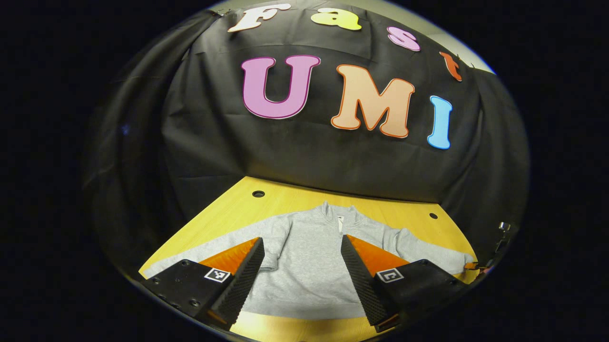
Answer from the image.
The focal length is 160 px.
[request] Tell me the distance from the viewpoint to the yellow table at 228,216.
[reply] around 428 millimeters
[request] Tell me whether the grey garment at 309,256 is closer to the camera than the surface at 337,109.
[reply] yes
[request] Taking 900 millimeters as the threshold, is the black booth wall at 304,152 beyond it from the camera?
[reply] no
